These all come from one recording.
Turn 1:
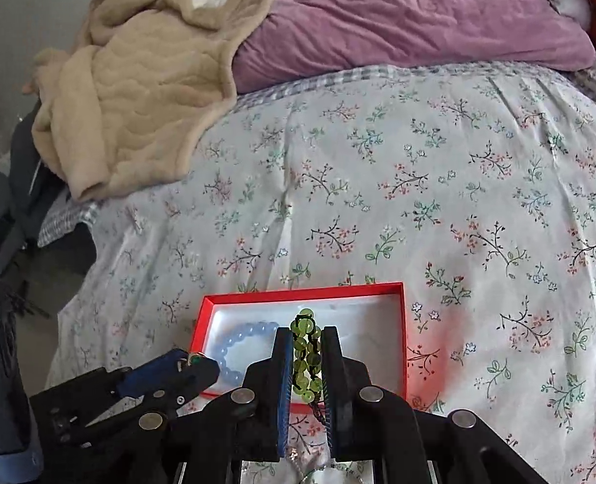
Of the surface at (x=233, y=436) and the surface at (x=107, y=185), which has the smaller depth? The surface at (x=233, y=436).
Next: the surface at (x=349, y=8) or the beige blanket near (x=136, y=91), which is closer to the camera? The surface at (x=349, y=8).
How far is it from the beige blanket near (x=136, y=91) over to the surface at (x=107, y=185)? 10 inches.
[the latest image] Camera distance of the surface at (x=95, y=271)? 22 inches.
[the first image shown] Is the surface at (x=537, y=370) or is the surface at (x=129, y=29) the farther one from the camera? The surface at (x=129, y=29).
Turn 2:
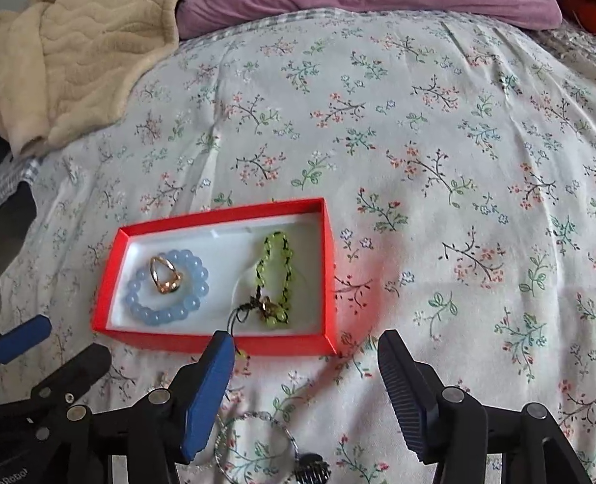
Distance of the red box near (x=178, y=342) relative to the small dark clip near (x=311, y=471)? 5 inches.
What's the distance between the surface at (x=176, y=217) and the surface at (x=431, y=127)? 10 inches.
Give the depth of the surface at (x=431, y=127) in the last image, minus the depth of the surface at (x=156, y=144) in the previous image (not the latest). -12 inches.
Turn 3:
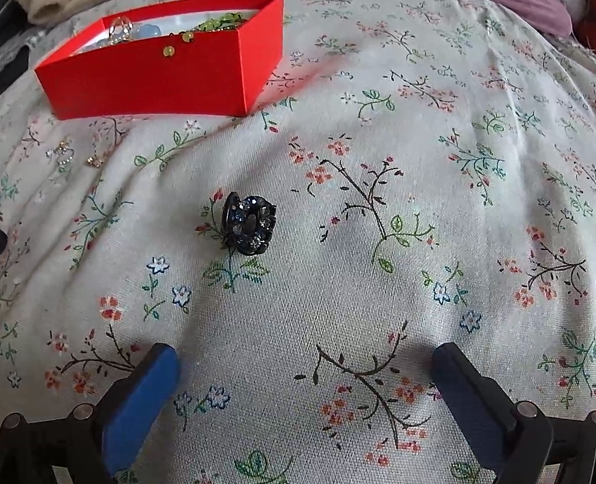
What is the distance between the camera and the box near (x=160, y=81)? 6 inches.
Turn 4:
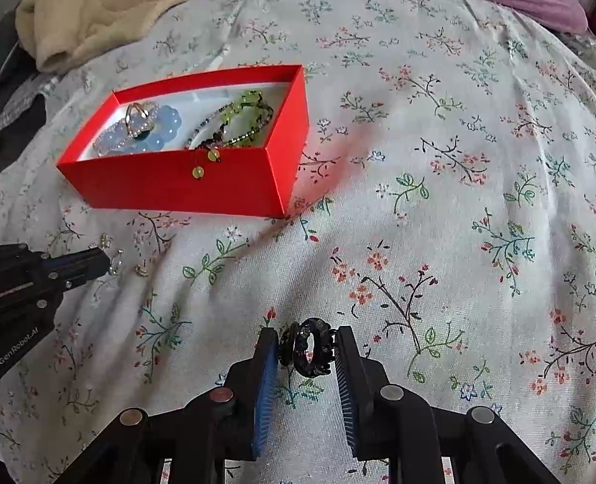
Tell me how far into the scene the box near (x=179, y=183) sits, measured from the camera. 7 inches.
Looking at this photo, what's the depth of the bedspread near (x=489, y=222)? 6 inches.
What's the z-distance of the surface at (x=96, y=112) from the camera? 8 inches.
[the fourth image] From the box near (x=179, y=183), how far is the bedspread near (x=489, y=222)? 8 inches.
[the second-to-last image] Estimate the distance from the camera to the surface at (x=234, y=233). 5 inches.
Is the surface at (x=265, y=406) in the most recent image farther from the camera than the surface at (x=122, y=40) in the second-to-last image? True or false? False.
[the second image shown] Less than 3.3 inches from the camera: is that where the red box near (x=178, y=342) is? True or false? False.
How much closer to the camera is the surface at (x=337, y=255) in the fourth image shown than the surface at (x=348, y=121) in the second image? 6 inches.
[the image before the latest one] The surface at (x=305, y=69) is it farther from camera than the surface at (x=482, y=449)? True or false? True.
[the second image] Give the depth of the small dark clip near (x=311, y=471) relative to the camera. 6 inches.
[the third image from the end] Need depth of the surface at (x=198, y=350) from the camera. 8 inches.
